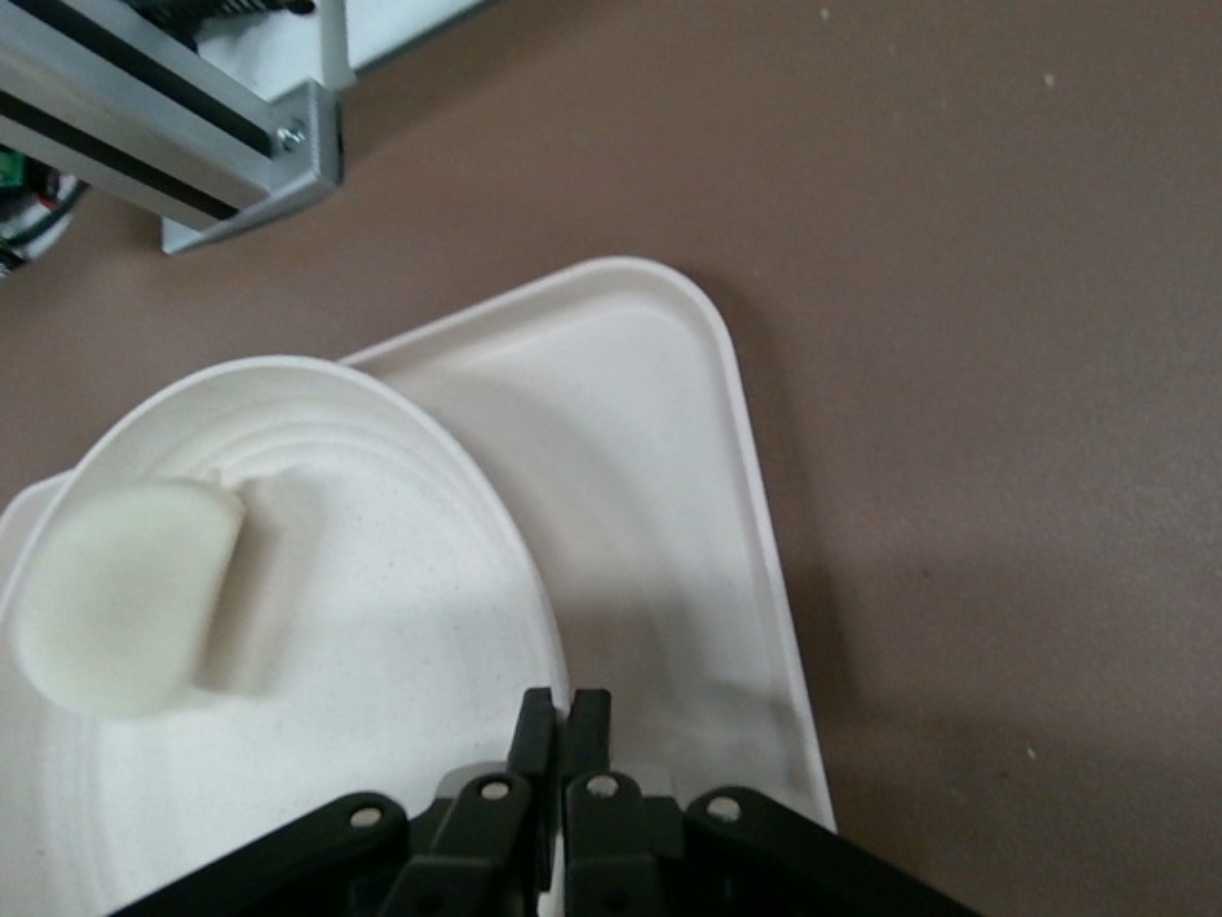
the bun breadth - 5.1 cm
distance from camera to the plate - 20.0 cm
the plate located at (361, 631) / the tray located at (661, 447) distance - 9.6 cm
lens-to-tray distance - 17.9 cm
